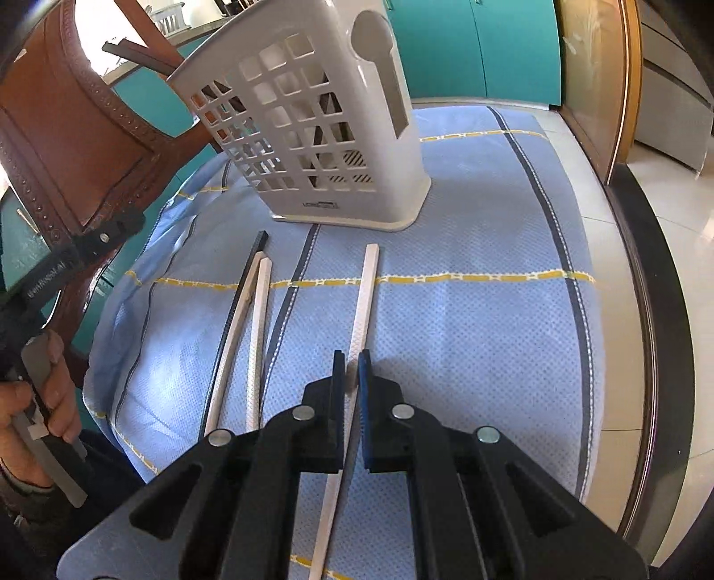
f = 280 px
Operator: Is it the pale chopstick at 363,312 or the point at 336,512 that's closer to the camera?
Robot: point at 336,512
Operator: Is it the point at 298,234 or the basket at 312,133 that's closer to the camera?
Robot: basket at 312,133
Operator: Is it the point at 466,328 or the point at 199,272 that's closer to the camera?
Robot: point at 466,328
